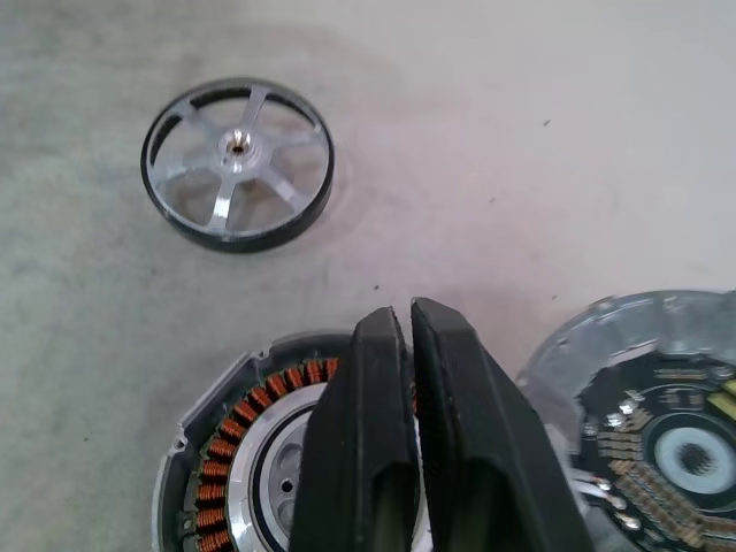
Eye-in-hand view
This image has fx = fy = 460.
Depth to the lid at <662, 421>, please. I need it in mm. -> The depth is 118 mm.
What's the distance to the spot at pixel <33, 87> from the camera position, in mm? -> 238 mm or so.
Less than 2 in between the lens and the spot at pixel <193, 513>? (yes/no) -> No.
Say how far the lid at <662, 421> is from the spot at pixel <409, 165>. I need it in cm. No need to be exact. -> I'd say 16 cm.
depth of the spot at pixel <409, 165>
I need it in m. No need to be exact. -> The depth is 0.24 m.
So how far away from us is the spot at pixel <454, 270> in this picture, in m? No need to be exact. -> Maybe 0.20 m.
